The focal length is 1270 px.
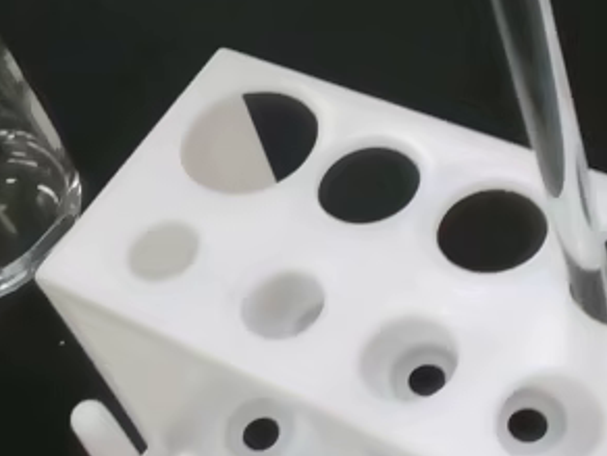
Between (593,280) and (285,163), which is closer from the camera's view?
(593,280)

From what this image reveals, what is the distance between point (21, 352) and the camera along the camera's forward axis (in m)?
0.371

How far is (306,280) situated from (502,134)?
5.72 inches

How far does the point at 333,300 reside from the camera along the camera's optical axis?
24.8cm

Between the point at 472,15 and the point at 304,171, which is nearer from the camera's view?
the point at 304,171

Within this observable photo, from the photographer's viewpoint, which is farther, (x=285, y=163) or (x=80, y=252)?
(x=285, y=163)

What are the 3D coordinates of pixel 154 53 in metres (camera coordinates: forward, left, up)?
(0.435, 0.051, 0.060)

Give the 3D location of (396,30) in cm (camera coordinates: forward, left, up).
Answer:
(41.6, -3.0, 6.5)

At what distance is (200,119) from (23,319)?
0.118 m

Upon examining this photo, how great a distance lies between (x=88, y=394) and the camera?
0.356 m

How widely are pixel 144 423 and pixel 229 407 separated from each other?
0.027m

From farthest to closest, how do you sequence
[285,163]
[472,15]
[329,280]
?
[472,15] → [285,163] → [329,280]

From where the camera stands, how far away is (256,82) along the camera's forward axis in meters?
0.290

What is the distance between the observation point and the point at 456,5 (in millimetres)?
417

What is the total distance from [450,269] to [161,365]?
88 mm

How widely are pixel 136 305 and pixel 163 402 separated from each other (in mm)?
63

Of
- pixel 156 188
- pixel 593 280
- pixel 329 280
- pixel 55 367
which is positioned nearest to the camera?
pixel 593 280

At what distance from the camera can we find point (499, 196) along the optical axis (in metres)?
0.284

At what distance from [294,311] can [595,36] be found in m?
0.181

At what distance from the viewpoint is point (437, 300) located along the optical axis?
9.57 inches

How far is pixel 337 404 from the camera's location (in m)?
0.234

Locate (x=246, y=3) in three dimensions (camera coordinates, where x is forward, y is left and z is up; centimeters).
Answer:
(44.0, 2.0, 7.8)

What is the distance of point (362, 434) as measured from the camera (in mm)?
232
